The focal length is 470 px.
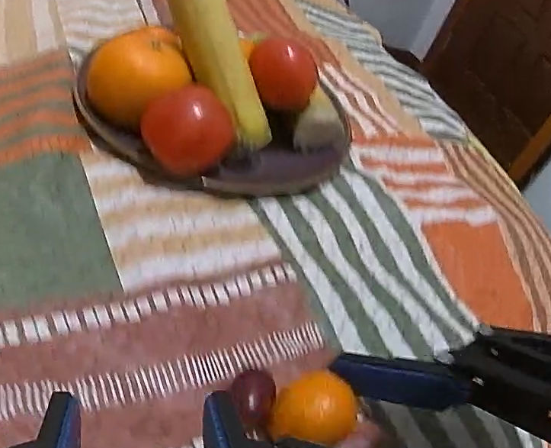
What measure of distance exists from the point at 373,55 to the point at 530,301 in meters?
0.324

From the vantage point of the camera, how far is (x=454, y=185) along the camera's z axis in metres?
0.379

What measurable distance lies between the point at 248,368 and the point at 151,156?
0.428 feet

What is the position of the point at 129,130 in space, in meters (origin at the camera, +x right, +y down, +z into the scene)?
(-0.085, -0.057, 0.267)

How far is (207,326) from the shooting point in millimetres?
202

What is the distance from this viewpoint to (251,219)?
0.257 m

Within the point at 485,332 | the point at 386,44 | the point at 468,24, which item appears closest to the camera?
the point at 485,332

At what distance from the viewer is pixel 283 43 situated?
27.7 cm

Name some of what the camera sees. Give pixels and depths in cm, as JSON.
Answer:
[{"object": "blanket", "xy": [6, 222], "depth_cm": 20.2}]

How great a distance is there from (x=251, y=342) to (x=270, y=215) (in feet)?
0.272

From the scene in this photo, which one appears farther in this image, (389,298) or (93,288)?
(389,298)

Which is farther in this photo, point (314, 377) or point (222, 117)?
point (222, 117)

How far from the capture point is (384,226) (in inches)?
11.55

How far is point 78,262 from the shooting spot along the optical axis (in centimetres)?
20.2

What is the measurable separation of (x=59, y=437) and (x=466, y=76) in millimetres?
2353

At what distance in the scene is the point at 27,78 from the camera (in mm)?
282

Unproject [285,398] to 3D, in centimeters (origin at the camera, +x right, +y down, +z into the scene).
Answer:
(0.6, 6.3, 16.5)

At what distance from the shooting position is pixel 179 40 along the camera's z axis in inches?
11.09
